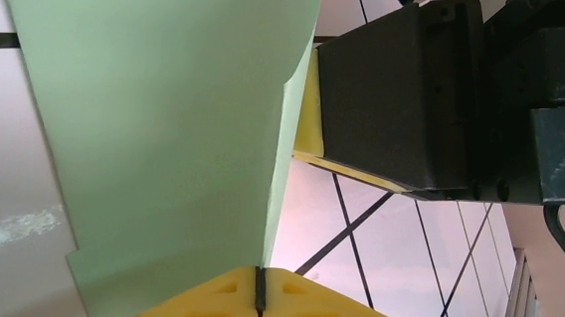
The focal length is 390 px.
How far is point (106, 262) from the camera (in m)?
0.102
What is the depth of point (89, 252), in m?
0.100
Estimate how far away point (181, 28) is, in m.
0.111
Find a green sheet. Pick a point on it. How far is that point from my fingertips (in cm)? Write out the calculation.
Where the fingertips would meet: pixel (260, 288), depth ≈ 9.4 cm
Green sheet: pixel (164, 18), depth ≈ 11.1 cm
Forward = object depth − fingertip depth = 11.1 − 9.4 = 1.7 cm
Right of the fingertips ≈ -2.7 cm
Down from the fingertips ≈ -7.0 cm
Total distance = √(forward² + right² + down²) = √(1.7² + (-2.7)² + (-7.0)²) = 7.7 cm
